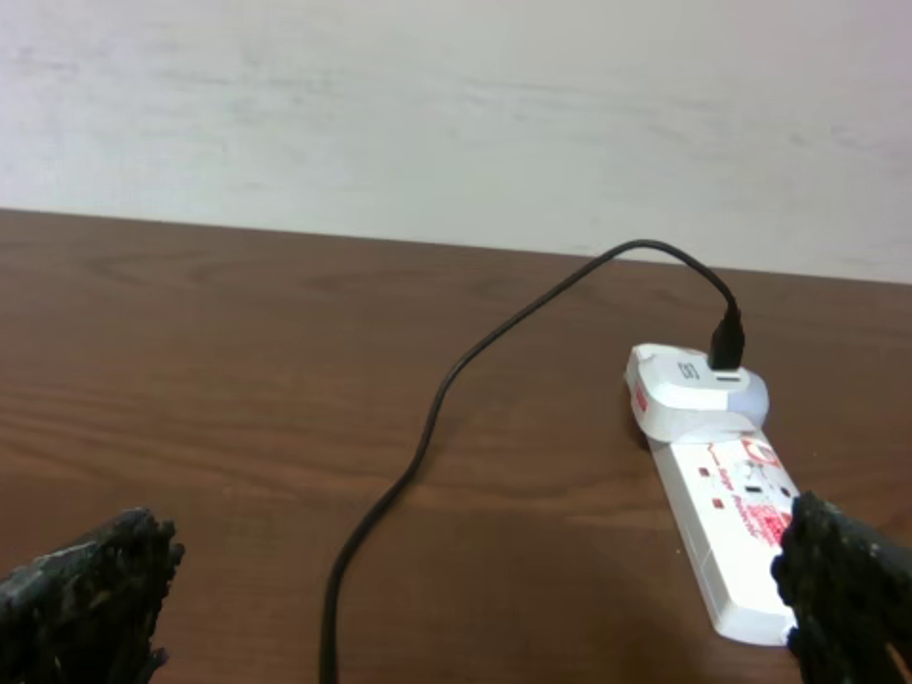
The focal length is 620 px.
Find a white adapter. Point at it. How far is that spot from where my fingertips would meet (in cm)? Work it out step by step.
Where the fingertips would meet: pixel (458, 566), depth ≈ 9.5 cm
White adapter: pixel (700, 407), depth ≈ 32.4 cm
Forward = object depth - fingertip depth = 32.4 - 9.5 = 22.9 cm
Right of the fingertips ≈ 12.7 cm
Down from the fingertips ≈ 0.1 cm
Straight-line distance = sqrt(forward^2 + right^2 + down^2) = sqrt(22.9^2 + 12.7^2 + 0.1^2) = 26.2 cm
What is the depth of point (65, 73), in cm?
54.6
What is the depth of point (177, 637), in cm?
25.0
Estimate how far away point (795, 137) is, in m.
0.555
